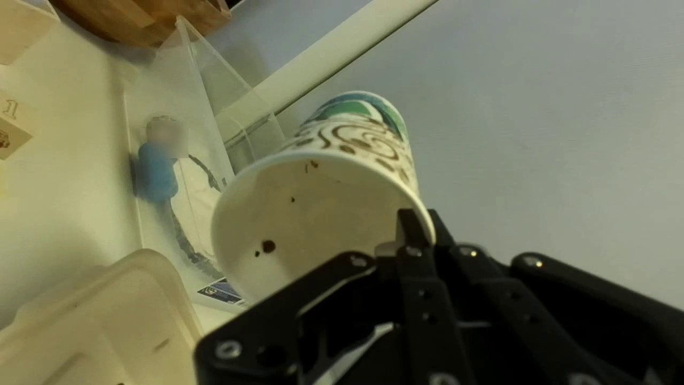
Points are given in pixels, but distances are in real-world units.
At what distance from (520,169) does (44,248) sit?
1.707 feet

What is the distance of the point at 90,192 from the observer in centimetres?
32.8

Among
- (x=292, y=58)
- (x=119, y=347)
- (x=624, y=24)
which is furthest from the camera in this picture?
(x=292, y=58)

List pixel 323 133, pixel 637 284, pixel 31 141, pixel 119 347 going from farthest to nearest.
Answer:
1. pixel 637 284
2. pixel 31 141
3. pixel 119 347
4. pixel 323 133

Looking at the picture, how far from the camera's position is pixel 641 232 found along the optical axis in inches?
17.68

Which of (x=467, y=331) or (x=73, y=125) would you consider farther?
(x=73, y=125)

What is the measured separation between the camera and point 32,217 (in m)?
0.266

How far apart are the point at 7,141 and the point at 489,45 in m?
0.614

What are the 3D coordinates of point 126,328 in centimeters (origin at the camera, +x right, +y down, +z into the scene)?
(-13.2, 8.1, 23.8)

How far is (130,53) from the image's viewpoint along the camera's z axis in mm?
528

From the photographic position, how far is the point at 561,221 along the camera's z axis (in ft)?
1.605

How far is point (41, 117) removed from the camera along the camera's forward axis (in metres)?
0.328

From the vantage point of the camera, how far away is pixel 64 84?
38.2 centimetres

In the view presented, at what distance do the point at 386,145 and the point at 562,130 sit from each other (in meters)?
0.459

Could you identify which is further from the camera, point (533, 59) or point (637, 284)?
point (533, 59)

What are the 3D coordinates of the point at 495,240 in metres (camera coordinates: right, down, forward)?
(0.198, 0.062, 0.516)

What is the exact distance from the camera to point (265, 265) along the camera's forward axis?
18.7cm

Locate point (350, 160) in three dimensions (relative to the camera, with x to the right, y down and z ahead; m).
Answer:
(0.002, -0.012, 0.140)

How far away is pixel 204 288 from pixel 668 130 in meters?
0.553

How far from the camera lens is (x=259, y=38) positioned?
0.774 meters

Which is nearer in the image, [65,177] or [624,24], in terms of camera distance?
[65,177]

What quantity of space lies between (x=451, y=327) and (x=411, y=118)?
22.81 inches

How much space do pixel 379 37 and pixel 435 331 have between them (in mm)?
733
